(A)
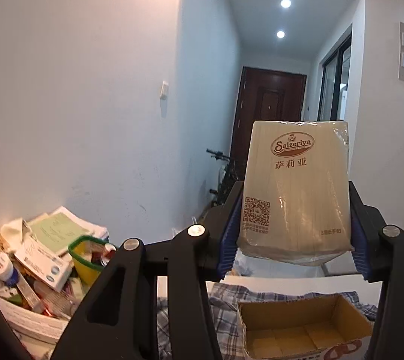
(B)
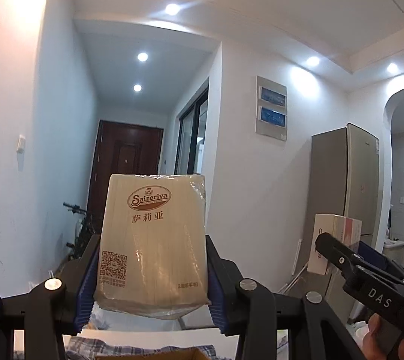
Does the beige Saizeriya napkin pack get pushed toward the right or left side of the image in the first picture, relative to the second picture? Right.
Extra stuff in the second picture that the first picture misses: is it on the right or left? Right.
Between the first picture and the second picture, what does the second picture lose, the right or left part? Left.
